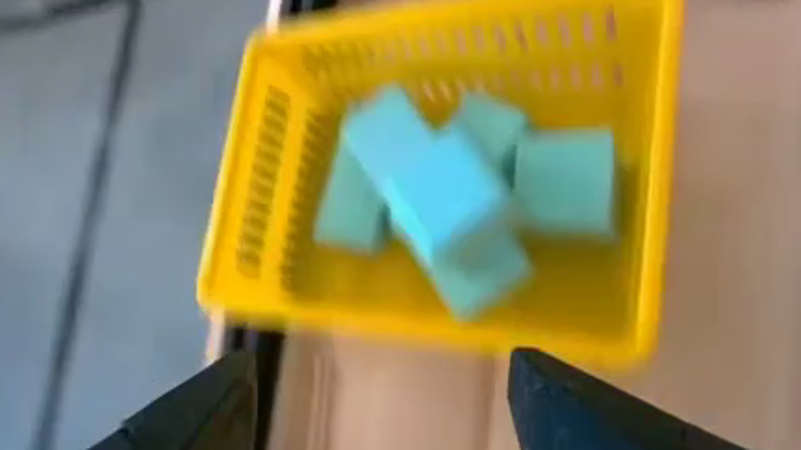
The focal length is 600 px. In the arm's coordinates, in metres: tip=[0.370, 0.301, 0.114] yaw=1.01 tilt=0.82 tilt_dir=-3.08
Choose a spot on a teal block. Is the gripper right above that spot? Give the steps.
Teal block: pixel (564, 175)
Going straight down, the gripper lands at: (552, 414)
Offset right in the image ≈ 0.019 m
Offset up in the image ≈ 0.076 m
Image right, in the arm's axes = (cos(yaw), sin(yaw)) = (cos(1.01), sin(1.01)) = (0.532, 0.847)
Image up, in the arm's axes = (-sin(yaw), cos(yaw)) = (-0.847, 0.532)
Move = offset right × image right + offset up × image up = 0.019 × (0.532, 0.847) + 0.076 × (-0.847, 0.532) = (-0.054, 0.057) m
New position = tip + move = (0.370, 0.301) + (-0.054, 0.057) = (0.316, 0.358) m
Distance to move = √((-0.054)² + 0.057²) = 0.079 m
Lined up (within 0.02 m)? 0.079 ≥ 0.02, so no
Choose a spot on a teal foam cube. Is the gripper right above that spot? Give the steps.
Teal foam cube: pixel (473, 280)
Going straight down, the gripper lands at: (552, 414)
Offset right in the image ≈ -0.014 m
Offset up in the image ≈ 0.043 m
Image right, in the arm's axes = (cos(yaw), sin(yaw)) = (cos(1.01), sin(1.01)) = (0.532, 0.847)
Image up, in the arm's axes = (-sin(yaw), cos(yaw)) = (-0.847, 0.532)
Move = offset right × image right + offset up × image up = -0.014 × (0.532, 0.847) + 0.043 × (-0.847, 0.532) = (-0.044, 0.011) m
New position = tip + move = (0.370, 0.301) + (-0.044, 0.011) = (0.326, 0.312) m
Distance to move = √((-0.044)² + 0.011²) = 0.045 m
Lined up (within 0.02 m)? 0.045 ≥ 0.02, so no
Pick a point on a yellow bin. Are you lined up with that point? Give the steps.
Yellow bin: pixel (560, 45)
Going straight down, the gripper lands at: (552, 414)
Offset right in the image ≈ 0.024 m
Offset up in the image ≈ 0.118 m
Image right, in the arm's axes = (cos(yaw), sin(yaw)) = (cos(1.01), sin(1.01)) = (0.532, 0.847)
Image up, in the arm's axes = (-sin(yaw), cos(yaw)) = (-0.847, 0.532)
Move = offset right × image right + offset up × image up = 0.024 × (0.532, 0.847) + 0.118 × (-0.847, 0.532) = (-0.087, 0.083) m
New position = tip + move = (0.370, 0.301) + (-0.087, 0.083) = (0.283, 0.384) m
Distance to move = √((-0.087)² + 0.083²) = 0.120 m
Lined up (within 0.02 m)? 0.120 ≥ 0.02, so no
